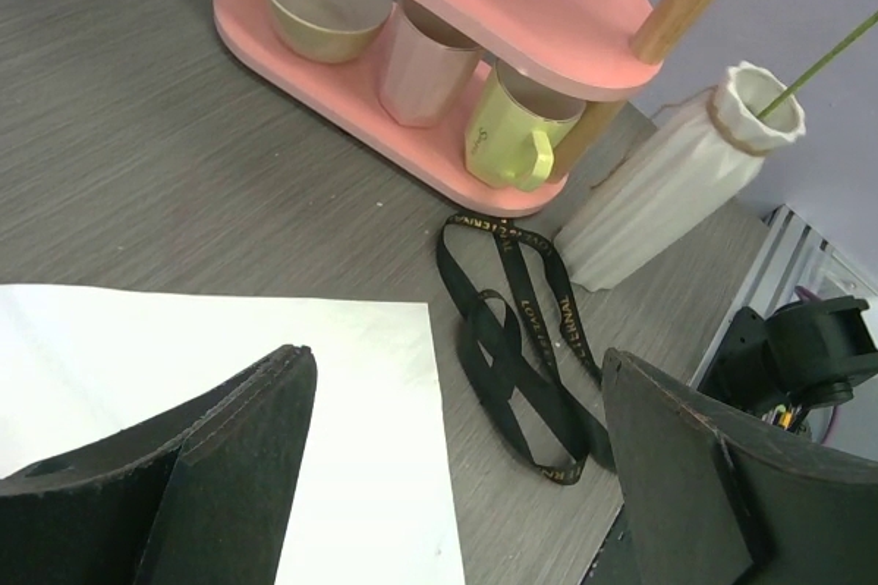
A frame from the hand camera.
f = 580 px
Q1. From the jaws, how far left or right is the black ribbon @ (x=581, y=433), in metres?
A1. About 0.100 metres right.

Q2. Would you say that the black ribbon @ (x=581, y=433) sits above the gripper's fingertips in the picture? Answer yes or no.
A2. No.

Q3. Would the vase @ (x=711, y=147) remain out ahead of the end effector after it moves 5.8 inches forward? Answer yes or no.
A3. yes

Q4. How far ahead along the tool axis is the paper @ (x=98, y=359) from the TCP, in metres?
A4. I'd say 0.134 metres.

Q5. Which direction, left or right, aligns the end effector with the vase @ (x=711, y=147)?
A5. Looks like right.

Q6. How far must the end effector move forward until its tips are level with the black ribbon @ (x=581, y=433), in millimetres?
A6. Approximately 139 millimetres.

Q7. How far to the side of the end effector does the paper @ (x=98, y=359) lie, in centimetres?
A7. 25.1 centimetres left or so.

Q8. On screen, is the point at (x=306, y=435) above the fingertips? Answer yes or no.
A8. No.

